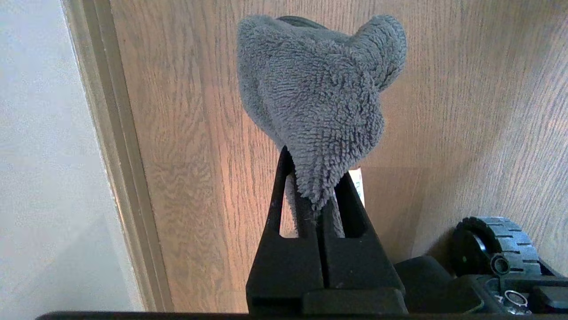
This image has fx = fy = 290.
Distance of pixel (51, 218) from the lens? 0.354 meters.
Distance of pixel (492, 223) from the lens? 0.470 meters.
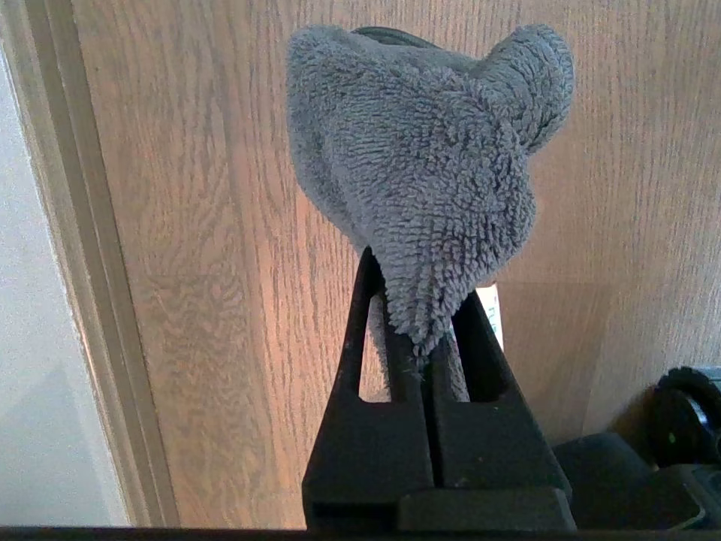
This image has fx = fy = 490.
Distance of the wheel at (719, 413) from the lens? 0.434 meters.
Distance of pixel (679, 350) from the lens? 0.515 meters.
